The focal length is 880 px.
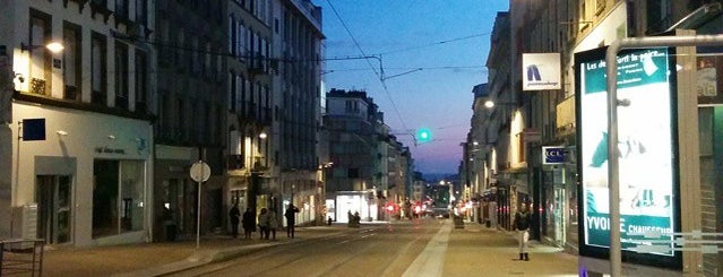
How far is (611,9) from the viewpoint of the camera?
69.9 ft

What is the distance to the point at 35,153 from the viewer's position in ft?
80.2

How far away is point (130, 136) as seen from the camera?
30969mm

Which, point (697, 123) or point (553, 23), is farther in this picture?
point (553, 23)

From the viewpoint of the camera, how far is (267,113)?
180ft

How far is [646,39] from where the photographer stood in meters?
6.79

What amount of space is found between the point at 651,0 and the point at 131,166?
20.3m

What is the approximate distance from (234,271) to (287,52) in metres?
41.9

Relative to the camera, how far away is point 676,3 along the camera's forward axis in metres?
15.5

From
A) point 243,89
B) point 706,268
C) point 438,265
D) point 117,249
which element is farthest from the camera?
point 243,89

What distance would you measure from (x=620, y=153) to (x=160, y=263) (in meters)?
16.4

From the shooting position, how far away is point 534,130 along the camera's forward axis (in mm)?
34000

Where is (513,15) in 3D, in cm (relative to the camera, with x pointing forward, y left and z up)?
(5025, -861, 700)

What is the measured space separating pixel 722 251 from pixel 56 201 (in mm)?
22185

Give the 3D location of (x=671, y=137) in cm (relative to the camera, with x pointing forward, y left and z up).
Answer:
(763, -267, 1)

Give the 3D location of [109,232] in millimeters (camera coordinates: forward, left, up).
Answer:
(29922, 8532, -3175)

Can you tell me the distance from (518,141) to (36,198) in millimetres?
26305

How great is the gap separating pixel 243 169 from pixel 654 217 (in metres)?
40.2

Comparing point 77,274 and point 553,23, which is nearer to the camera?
point 77,274

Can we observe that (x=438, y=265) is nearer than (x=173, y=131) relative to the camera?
Yes

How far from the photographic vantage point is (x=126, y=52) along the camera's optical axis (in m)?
30.8

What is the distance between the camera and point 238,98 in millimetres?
47750

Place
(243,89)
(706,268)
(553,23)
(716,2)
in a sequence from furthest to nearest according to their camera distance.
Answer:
(243,89) → (553,23) → (716,2) → (706,268)
